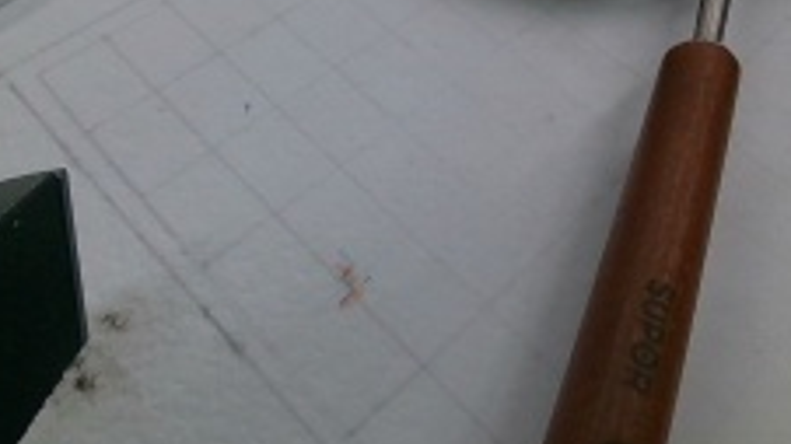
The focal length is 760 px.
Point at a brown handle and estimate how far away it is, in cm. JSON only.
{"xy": [617, 396], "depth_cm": 12.1}
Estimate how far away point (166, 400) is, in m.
0.149
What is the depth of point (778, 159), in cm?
18.9
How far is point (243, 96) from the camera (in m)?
0.192
